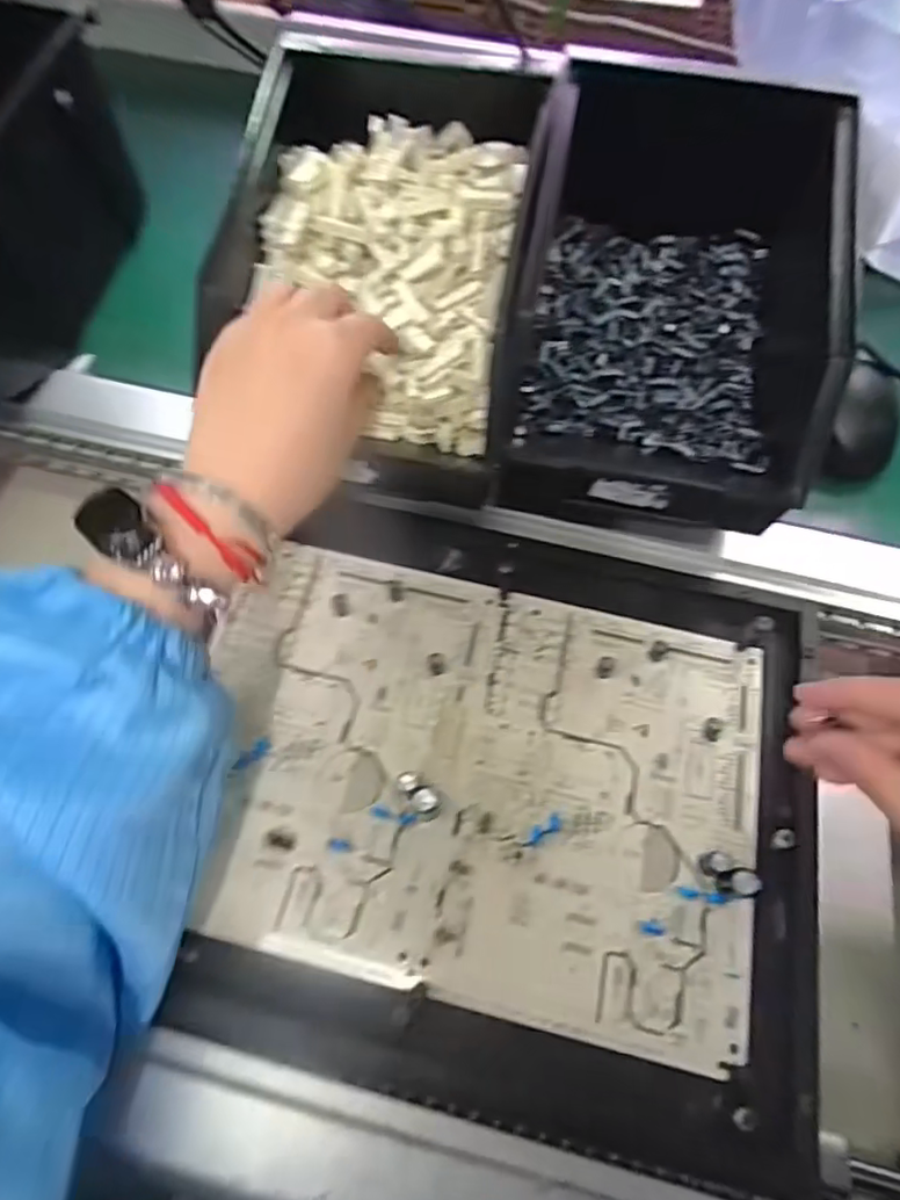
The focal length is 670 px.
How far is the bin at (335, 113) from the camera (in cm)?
36.5
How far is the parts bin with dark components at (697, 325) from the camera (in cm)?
37.6
